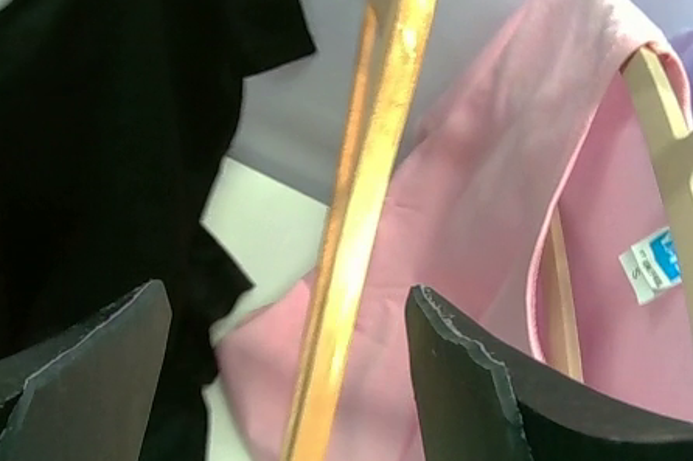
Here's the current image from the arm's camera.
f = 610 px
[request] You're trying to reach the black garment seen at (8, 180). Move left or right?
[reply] Left
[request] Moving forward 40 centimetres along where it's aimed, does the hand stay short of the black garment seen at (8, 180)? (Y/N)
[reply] N
